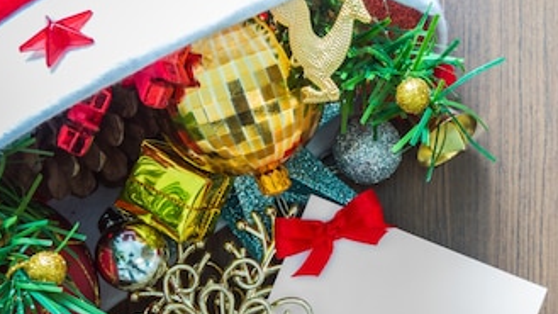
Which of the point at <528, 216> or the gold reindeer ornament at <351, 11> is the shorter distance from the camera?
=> The gold reindeer ornament at <351, 11>
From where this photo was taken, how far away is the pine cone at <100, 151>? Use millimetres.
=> 529 millimetres
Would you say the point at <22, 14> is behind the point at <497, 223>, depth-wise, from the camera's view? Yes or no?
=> No
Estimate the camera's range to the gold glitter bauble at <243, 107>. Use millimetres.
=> 514 millimetres
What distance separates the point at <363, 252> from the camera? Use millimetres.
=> 575 millimetres
